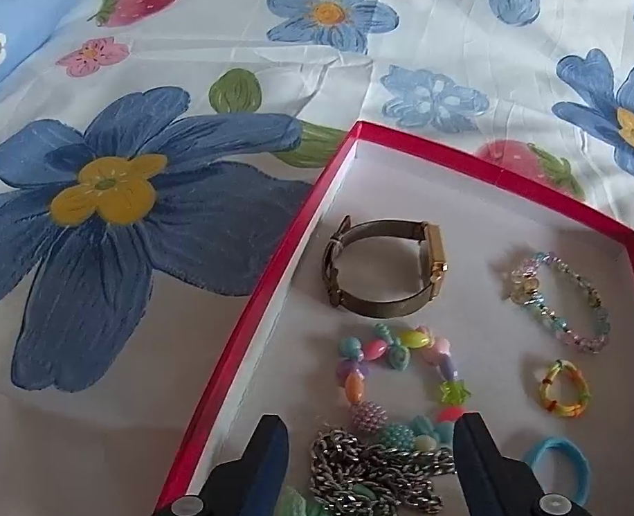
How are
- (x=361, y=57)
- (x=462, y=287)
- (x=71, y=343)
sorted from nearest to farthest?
(x=71, y=343)
(x=462, y=287)
(x=361, y=57)

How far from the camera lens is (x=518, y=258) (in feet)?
0.777

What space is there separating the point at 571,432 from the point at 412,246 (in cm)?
12.8

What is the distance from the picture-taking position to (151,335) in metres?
0.181

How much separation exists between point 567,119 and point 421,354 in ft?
1.338

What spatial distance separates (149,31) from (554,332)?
1.613ft

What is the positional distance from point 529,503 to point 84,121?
0.392 m

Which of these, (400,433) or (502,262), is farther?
(502,262)

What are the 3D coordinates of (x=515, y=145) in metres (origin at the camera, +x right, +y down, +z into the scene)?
(0.184, -0.112, 0.365)

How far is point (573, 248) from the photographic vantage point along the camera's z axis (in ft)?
0.817

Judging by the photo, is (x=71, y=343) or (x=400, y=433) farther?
(x=71, y=343)

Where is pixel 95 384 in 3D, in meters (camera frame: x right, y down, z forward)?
(-0.102, 0.053, 0.168)

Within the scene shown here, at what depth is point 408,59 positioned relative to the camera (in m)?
0.429

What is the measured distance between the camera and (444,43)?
445 mm

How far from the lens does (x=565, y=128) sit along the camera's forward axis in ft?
1.342

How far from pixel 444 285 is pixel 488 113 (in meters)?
0.269

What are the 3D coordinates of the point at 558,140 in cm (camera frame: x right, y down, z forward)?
(24.8, -13.2, 38.6)

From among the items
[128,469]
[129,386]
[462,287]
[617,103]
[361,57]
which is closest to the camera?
[128,469]

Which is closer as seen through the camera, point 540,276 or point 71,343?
point 71,343

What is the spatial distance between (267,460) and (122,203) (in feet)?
0.677

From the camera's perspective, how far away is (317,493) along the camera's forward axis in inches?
5.19

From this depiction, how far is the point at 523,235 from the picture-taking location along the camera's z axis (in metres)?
0.251

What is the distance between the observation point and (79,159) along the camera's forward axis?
28.1cm
